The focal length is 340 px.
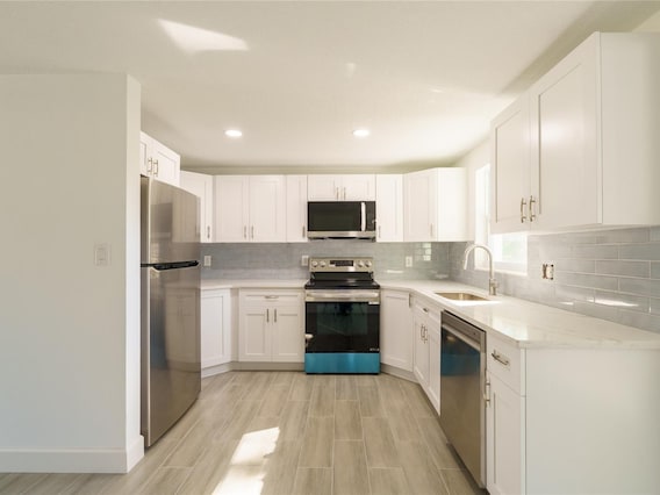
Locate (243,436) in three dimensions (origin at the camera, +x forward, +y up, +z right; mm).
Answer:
(2272, -1268, -580)

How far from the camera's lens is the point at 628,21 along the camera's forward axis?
4.69ft

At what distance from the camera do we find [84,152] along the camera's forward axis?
6.33ft

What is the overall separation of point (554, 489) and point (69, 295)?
2.53 meters

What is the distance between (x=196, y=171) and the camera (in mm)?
4031

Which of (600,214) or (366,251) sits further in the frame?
(366,251)

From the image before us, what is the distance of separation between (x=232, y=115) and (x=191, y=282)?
4.23 feet

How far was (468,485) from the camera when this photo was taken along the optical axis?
1.78m

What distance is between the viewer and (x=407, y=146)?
10.5 ft

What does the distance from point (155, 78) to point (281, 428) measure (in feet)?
7.77

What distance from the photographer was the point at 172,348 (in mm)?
2334

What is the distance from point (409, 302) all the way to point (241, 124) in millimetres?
2154

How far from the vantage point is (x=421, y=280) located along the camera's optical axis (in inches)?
155

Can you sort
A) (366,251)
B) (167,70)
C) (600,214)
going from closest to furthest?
(600,214) < (167,70) < (366,251)

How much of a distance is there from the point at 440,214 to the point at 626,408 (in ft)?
7.71

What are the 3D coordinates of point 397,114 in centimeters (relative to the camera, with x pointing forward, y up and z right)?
(241, 95, 49)

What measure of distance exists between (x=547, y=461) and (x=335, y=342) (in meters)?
2.20

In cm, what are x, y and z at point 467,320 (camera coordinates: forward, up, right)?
(180, -39, 74)

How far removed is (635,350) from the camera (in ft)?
4.22

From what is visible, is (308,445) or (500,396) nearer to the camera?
(500,396)

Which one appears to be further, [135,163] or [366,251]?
[366,251]

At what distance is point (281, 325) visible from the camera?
11.4ft

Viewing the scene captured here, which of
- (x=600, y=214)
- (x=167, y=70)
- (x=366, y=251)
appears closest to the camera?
(x=600, y=214)
